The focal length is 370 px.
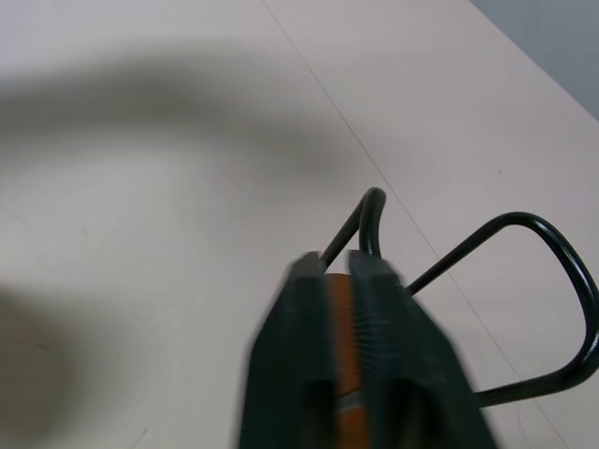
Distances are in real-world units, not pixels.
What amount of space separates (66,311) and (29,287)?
24 mm

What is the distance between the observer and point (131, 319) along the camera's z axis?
0.191 metres

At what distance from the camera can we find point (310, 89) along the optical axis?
0.336 metres

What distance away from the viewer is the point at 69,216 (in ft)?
0.700

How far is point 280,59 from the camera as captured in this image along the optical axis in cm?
34.8

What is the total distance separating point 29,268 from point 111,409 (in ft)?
0.282

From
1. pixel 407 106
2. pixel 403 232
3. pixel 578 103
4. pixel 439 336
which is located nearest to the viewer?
pixel 439 336

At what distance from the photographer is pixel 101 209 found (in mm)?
221

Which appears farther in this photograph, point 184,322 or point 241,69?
point 241,69

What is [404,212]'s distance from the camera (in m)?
0.281

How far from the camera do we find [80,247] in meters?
0.205

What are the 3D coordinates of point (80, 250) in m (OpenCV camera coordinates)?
(-0.119, 0.014, 0.204)

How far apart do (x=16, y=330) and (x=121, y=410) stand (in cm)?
6.4

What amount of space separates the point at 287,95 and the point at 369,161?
0.092m

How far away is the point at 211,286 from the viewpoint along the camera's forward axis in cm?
21.1

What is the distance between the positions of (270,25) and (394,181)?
21.1 centimetres

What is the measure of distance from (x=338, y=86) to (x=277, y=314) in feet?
1.040

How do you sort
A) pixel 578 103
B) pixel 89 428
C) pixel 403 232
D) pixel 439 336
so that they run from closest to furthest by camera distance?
1. pixel 439 336
2. pixel 89 428
3. pixel 403 232
4. pixel 578 103

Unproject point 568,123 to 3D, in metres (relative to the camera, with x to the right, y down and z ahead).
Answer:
(0.322, -0.120, 0.430)

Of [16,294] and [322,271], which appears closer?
[322,271]

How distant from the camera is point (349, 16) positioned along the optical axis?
42.0 centimetres

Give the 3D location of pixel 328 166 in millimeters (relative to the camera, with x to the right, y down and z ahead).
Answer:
(26, -46, 289)

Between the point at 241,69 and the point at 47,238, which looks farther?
the point at 241,69
